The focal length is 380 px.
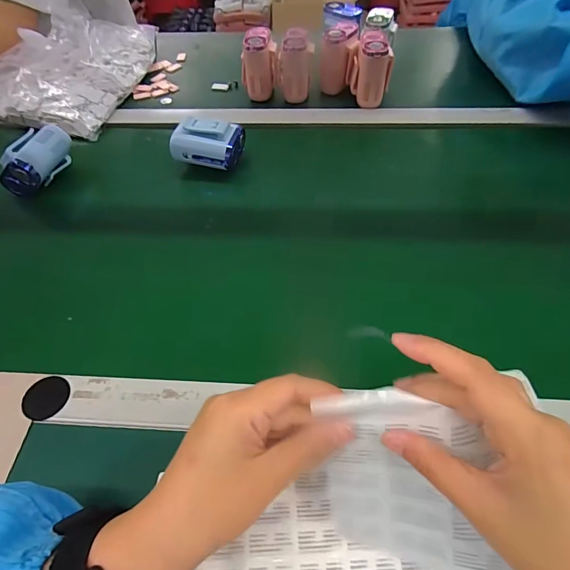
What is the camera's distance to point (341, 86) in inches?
24.12

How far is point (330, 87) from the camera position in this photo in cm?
61.5

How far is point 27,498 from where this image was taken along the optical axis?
210mm

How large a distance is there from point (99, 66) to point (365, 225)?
21.22 inches

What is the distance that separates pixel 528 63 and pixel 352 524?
0.665 m

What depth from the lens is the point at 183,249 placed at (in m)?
0.535

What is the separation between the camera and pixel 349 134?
0.638m

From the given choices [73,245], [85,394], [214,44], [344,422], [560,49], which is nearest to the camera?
[344,422]

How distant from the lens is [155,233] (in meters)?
0.515

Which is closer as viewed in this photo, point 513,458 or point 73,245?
point 513,458

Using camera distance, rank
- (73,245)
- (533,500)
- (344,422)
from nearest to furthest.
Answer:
(533,500), (344,422), (73,245)

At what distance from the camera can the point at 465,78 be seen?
2.538 feet

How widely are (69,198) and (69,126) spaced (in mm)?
150

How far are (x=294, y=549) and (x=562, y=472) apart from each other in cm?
17.5

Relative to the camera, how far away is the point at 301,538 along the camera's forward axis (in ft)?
0.841

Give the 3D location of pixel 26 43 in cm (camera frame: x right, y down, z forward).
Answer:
(-41.4, -38.8, 61.6)

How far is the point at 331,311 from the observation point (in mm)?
596

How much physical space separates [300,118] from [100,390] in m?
0.508

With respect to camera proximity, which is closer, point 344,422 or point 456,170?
point 344,422

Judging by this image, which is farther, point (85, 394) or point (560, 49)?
point (560, 49)

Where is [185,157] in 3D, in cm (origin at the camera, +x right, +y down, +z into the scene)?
(-13.0, -16.7, 50.0)

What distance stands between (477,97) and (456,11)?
0.213 metres

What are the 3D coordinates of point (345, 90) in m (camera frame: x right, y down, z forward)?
(0.098, -0.315, 0.620)
